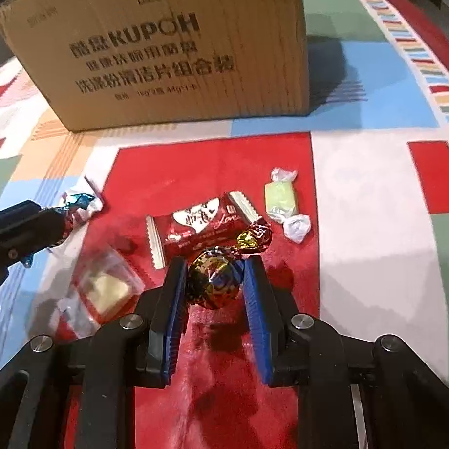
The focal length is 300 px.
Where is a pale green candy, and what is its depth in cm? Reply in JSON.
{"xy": [279, 193], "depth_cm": 17.3}
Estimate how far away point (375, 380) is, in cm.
5.7
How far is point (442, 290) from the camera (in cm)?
12.0
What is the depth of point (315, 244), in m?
0.159
